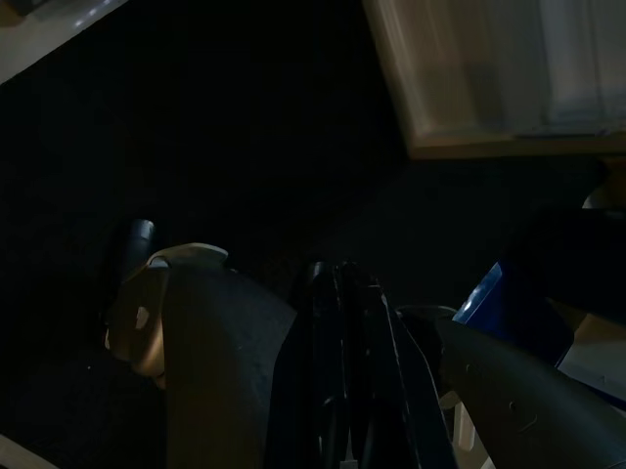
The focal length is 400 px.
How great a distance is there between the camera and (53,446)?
57.9 centimetres

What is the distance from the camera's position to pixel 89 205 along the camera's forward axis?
0.56m

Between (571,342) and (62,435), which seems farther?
(571,342)

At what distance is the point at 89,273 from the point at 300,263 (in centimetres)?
33.3

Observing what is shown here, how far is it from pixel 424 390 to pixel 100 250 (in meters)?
0.61

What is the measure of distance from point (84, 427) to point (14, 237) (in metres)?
0.30

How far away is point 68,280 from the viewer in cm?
56.4

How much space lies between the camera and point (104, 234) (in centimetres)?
57.5

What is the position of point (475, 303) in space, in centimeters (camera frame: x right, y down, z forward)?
(36.1, 15.8, 90.0)

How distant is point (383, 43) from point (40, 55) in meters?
0.49

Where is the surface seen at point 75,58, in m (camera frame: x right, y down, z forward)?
(-0.325, -0.238, 0.536)

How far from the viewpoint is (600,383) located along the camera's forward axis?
856 millimetres

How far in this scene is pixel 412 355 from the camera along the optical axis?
7.3cm

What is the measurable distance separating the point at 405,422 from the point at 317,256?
0.67 metres

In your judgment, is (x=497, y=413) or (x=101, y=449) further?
(x=101, y=449)

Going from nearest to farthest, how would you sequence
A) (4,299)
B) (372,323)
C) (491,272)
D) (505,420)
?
(372,323) → (505,420) → (4,299) → (491,272)

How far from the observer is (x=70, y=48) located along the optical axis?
0.53m

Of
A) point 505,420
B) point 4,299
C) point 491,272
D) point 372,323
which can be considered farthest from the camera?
point 491,272

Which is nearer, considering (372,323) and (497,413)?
(372,323)

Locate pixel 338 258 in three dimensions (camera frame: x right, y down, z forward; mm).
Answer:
(42, 47, 752)

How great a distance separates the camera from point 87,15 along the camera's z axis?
532 mm

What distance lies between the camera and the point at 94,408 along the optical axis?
59.5cm

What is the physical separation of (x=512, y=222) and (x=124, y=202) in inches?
31.93
